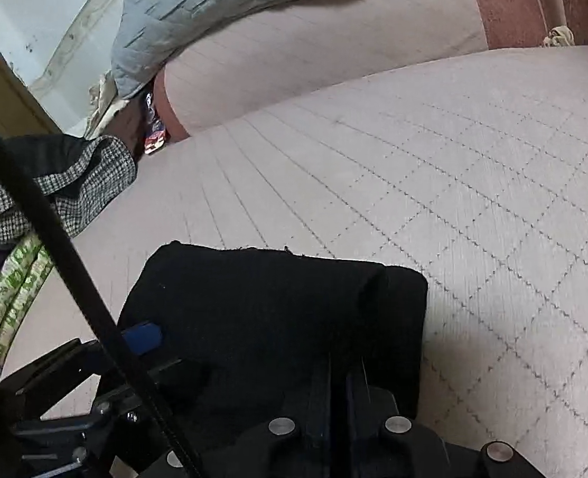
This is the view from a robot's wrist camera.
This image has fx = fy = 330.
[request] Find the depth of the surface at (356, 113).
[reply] Around 34.3 cm
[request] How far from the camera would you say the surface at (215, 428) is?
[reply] Around 13.9 cm
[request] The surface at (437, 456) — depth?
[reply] Around 5.6 cm
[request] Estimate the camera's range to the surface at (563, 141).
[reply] Around 17.8 cm
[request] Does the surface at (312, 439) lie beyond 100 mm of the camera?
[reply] Nope
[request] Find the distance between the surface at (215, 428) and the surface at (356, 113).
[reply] Around 32.9 cm
